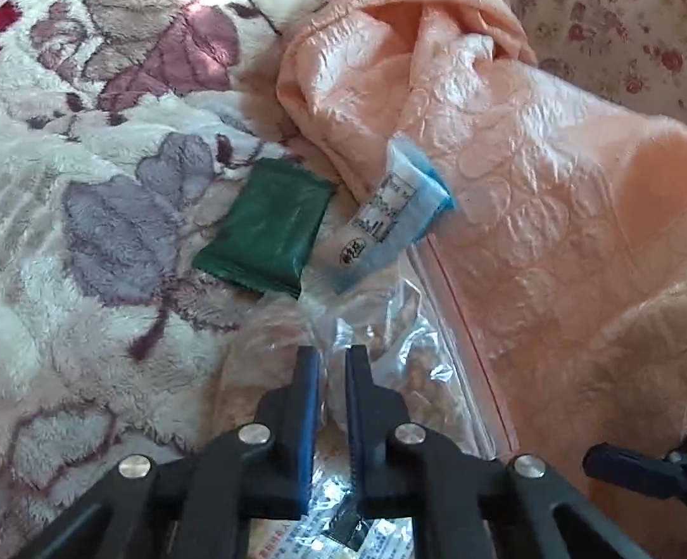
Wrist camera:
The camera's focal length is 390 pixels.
For the surface at 518,2 and the blue-and-white packet at 392,215, which is farther from the camera? Answer in a sentence.
=> Of the surface at 518,2 and the blue-and-white packet at 392,215, the more remote from the camera is the surface at 518,2.
Need depth of the fleecy floral blanket at 37,215 from the camera. Answer in a sentence.
=> In camera coordinates, the fleecy floral blanket at 37,215 has a depth of 6.0 inches.
Depth-wise, the green packet at 265,227 or the surface at 45,487: which comes first? Answer in a sentence.
=> The green packet at 265,227 and the surface at 45,487 differ in depth, and the closer of them is the surface at 45,487.
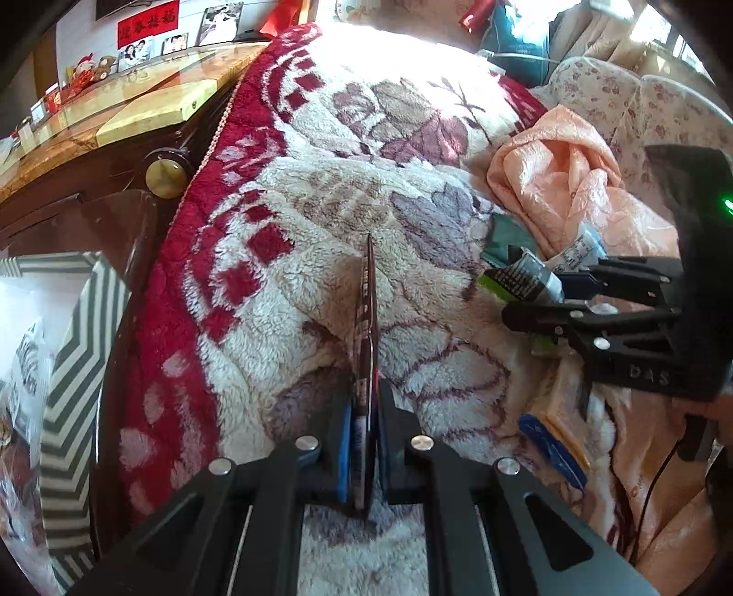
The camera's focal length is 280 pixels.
For the crumpled peach quilt at 563,183 and the surface at 134,289, which is farther from the camera? Answer in a sentence.
=> Of the crumpled peach quilt at 563,183 and the surface at 134,289, the more remote from the camera is the crumpled peach quilt at 563,183.
Need depth of the thin dark red snack packet at 367,322 from the camera. Answer in a sentence.
=> In camera coordinates, the thin dark red snack packet at 367,322 has a depth of 5.1 inches.
Depth-wise, the surface at 588,402 or the surface at 505,511: which comes first? Answer in a sentence.
=> The surface at 588,402 and the surface at 505,511 differ in depth, and the closer of them is the surface at 505,511.
